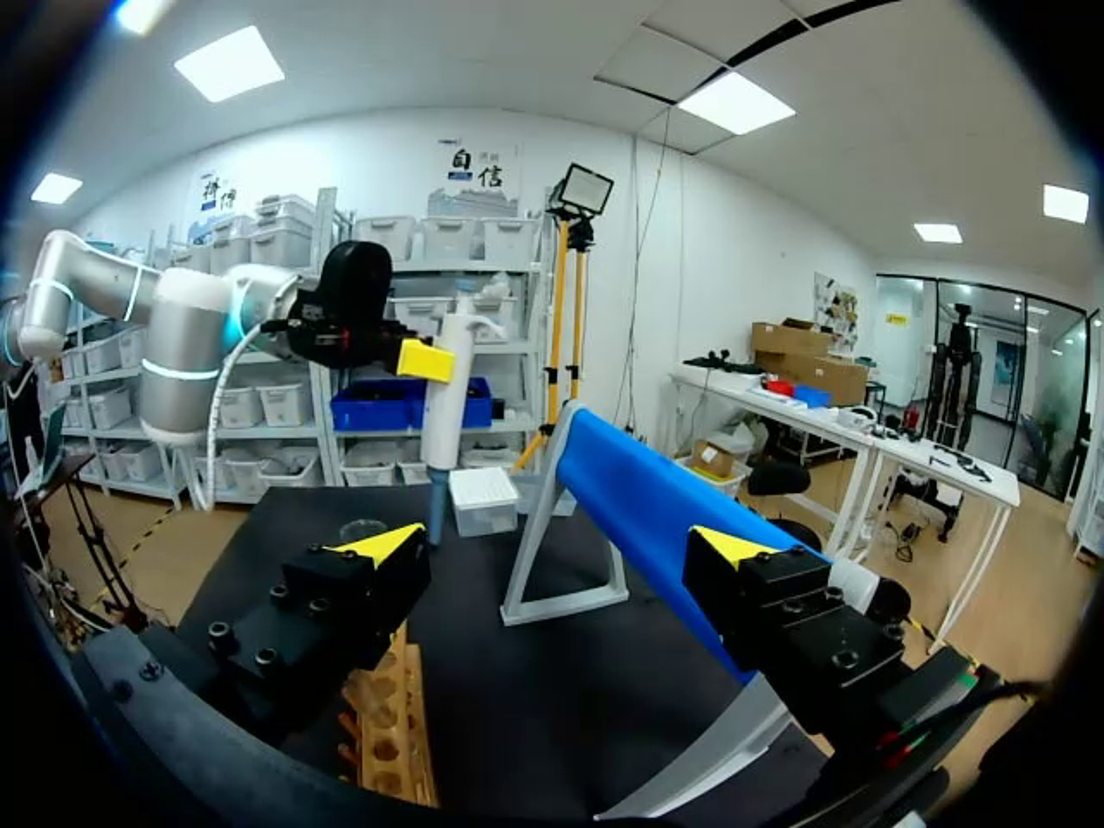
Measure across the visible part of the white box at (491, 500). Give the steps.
Real span ≈ 10.0 cm
Endpoints: (454, 505), (516, 498)
Span in the image = √((516 - 454)² + (505 - 498)²) = 62 px
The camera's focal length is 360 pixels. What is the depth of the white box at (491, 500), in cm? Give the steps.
Distance from the camera = focal length × real span / span in the image = 360 × 10.0 / 62 = 58.1 cm
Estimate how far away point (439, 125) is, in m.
1.835
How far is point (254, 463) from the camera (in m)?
1.480
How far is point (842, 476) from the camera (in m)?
2.435
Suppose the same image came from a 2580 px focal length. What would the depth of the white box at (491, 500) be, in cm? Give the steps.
Distance from the camera = focal length × real span / span in the image = 2580 × 10.0 / 62 = 416.1 cm
